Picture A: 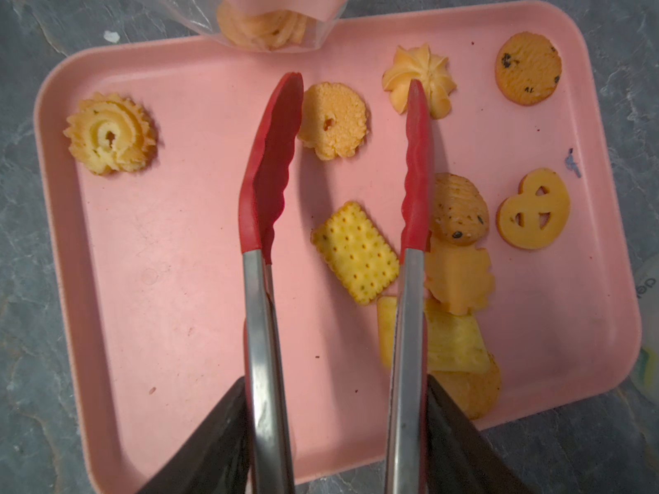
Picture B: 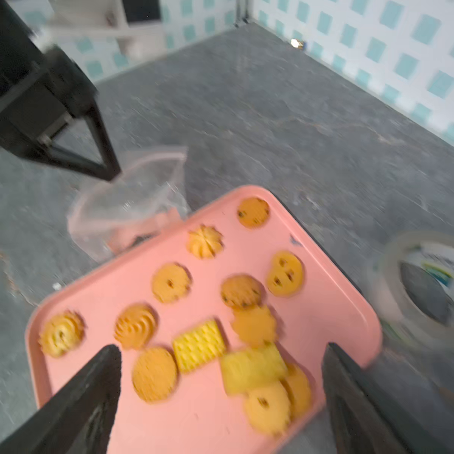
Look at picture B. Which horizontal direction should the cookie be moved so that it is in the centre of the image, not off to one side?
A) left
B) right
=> B) right
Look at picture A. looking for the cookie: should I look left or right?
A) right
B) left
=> A) right
